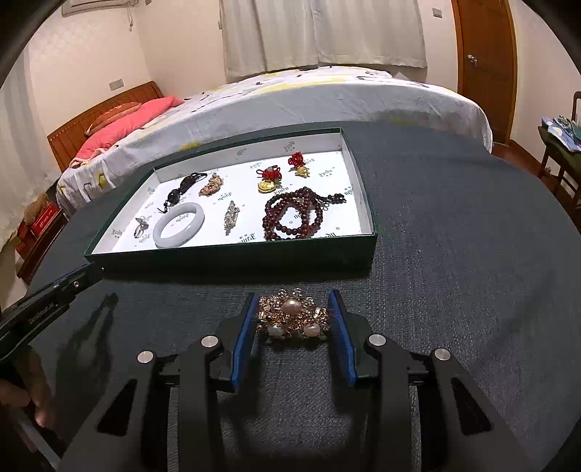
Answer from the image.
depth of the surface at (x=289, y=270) 0.165 meters.
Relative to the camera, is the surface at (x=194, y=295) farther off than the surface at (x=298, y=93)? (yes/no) No.
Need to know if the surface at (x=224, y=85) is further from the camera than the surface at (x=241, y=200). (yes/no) Yes.
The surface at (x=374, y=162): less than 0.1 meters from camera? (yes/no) No.
